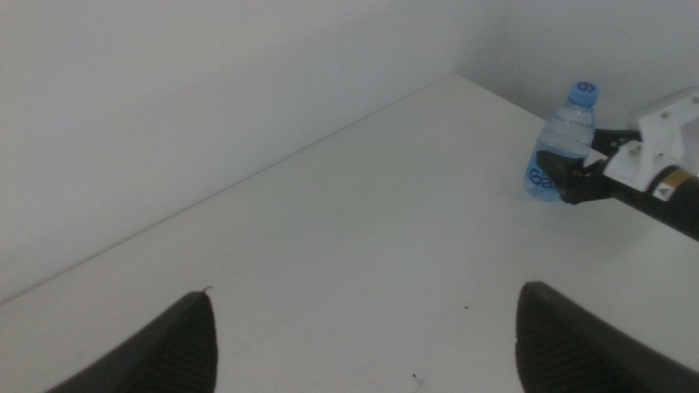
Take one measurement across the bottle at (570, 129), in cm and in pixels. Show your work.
Physical size ≈ 16.7 cm
Edge pixels: (537, 197), (594, 84)
Size in the image = √((594 - 537)² + (197 - 84)²) = 127 px
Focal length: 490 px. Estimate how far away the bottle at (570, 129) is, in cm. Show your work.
Depth = focal length × physical size / size in the image = 490 × 16.7 / 127 = 64.4 cm
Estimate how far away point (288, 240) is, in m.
0.653
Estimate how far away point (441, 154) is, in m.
0.758
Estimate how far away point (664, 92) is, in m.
0.782
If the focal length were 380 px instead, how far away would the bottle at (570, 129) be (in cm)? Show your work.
Depth = focal length × physical size / size in the image = 380 × 16.7 / 127 = 50.0 cm
